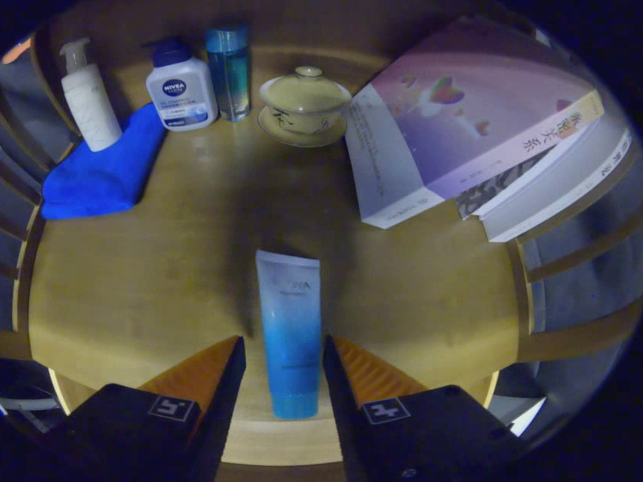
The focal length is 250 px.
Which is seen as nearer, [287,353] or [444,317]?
[287,353]

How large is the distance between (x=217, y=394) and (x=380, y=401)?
0.06m

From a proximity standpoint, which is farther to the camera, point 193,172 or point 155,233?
point 193,172

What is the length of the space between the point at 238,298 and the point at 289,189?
107 millimetres

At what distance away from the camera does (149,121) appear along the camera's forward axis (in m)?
0.18

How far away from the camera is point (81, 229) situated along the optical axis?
0.495ft

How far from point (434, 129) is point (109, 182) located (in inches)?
10.32

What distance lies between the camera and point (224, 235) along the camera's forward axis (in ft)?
0.58

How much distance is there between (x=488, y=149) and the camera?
10.1cm

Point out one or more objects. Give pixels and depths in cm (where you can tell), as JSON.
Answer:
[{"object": "blue cloth", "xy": [104, 169], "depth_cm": 15.6}, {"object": "wooden countertop", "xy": [139, 292], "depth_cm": 14.7}, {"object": "blue-and-white tube", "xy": [290, 331], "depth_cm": 12.4}, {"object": "white pump bottle", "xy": [88, 104]}, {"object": "clear blue bottle", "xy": [229, 70]}, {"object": "saucer", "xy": [305, 140], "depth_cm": 20.9}]

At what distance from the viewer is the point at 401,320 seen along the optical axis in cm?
17.3

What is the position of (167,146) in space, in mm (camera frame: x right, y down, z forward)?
(-154, -113, 200)

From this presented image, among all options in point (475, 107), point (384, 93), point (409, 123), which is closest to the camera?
point (475, 107)

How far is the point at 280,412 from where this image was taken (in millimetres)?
114

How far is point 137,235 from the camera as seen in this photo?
0.16 m

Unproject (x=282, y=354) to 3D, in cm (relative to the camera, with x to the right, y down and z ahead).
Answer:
(-2.0, 7.0, 12.0)

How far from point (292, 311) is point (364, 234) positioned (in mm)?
97

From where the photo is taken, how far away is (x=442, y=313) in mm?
179
